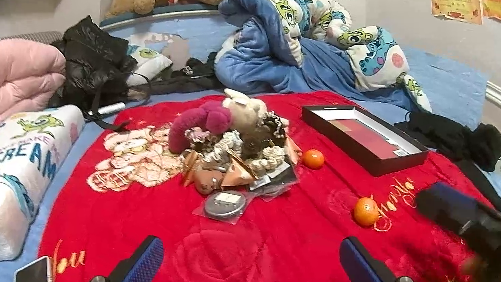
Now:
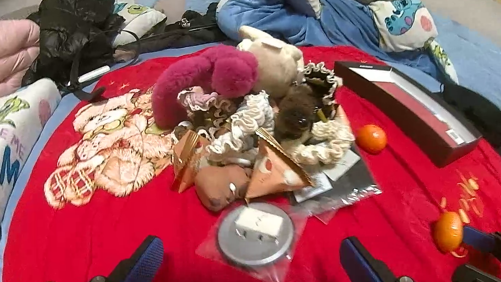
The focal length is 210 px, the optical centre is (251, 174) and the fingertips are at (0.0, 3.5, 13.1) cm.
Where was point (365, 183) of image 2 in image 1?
[291, 179]
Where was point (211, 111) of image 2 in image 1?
[206, 143]
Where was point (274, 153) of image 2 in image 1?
[236, 162]
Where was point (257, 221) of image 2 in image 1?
[227, 198]
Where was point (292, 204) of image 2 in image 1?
[248, 191]
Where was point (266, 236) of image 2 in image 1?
[230, 203]
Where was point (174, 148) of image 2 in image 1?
[182, 163]
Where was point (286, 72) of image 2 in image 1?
[250, 118]
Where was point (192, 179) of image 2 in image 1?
[193, 177]
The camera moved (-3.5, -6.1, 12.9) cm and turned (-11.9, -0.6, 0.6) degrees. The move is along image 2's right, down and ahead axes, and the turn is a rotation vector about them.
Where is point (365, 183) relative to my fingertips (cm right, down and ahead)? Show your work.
Match in image 1: (291, 179)
Lens distortion: too large to triangulate
Depth ≈ 15.2 cm
Right of the camera ≈ 9.3 cm
Down from the camera ≈ 0.7 cm
From the fingertips = (right, down, depth) − fingertips = (9.3, 0.7, 15.2) − (0.0, 3.5, 13.1) = (9.3, -2.8, 2.1) cm
Between the fingers? no
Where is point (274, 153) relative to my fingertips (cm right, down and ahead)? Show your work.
Match in image 1: (236, 162)
Lens distortion: small
Without the rotation = (236, 162) rotated by (11.9, 0.6, -0.6) degrees = (237, 117)
Disparity in x = 237 − 274 = -37 px
Pixels from centre = 237 − 251 = -14 px
Depth = (focal length × move right − pixels from centre × move ahead) / disparity = (210 × (-3.5) − (-14) × 12.9) / (-37) = (-735 − (-180.6)) / (-37) = -554.4 / (-37) = 15.0 cm
Right of the camera = (x − centre x) × depth / focal length = (274 − 251) × 15.0 / 210 = 1.6 cm
Down from the camera = (y − centre y) × depth / focal length = (153 − 174) × 15.0 / 210 = -1.5 cm
From the fingertips = (right, down, depth) − fingertips = (1.6, -1.5, 15.0) − (0.0, 3.5, 13.1) = (1.6, -5.0, 1.9) cm
Between the fingers? no
